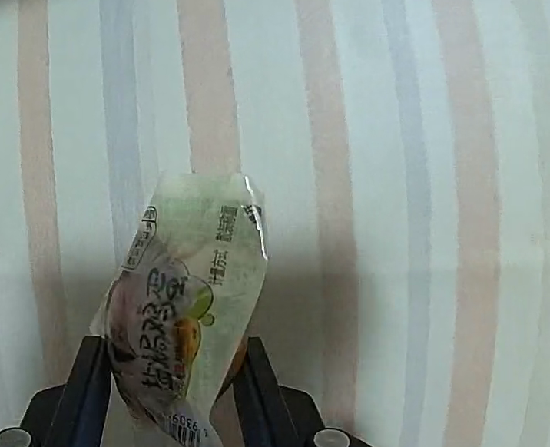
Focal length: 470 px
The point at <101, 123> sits 169 mm from the camera.
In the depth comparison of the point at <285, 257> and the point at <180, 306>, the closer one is the point at <180, 306>.
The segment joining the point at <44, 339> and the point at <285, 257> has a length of 104 mm.
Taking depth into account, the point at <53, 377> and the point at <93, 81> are 122 mm apart.
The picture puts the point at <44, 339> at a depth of 178 mm.
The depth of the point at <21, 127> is 172 mm.
